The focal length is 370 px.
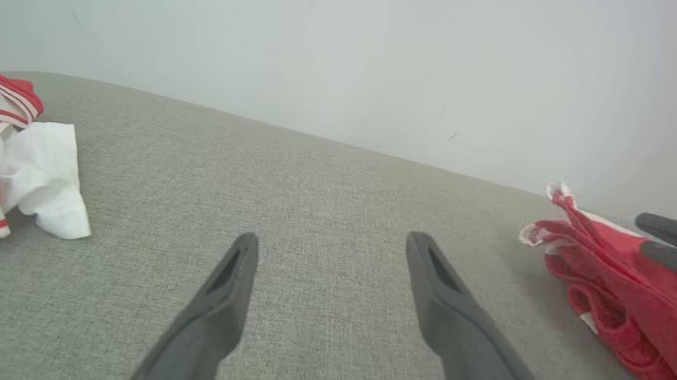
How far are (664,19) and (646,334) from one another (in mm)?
550

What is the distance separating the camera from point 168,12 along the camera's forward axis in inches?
20.70

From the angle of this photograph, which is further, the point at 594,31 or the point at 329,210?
the point at 594,31

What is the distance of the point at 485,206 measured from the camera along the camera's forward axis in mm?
389

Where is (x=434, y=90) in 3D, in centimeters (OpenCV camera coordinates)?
(14.8, -15.3, 58.7)

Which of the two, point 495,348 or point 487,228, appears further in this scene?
point 487,228

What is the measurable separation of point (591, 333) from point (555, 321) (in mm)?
28

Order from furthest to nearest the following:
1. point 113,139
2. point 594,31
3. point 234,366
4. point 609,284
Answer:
point 594,31 → point 113,139 → point 609,284 → point 234,366

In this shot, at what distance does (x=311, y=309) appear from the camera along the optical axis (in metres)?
0.203

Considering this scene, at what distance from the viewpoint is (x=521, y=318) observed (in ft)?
0.799

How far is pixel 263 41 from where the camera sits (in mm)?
548

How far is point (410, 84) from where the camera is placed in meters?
0.582

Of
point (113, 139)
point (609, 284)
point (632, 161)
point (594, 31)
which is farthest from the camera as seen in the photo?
point (632, 161)

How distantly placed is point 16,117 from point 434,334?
12.52 inches

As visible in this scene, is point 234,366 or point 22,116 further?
point 22,116

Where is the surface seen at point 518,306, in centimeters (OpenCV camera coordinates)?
(12.9, 8.3, 25.3)

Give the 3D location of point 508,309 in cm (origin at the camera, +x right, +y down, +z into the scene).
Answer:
(12.0, 8.4, 24.8)

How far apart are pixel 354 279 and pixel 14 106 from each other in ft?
0.893

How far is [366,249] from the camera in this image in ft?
0.855

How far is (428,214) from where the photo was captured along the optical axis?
0.329 meters

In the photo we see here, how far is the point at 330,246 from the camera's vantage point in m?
0.252

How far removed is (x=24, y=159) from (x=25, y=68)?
0.444 m
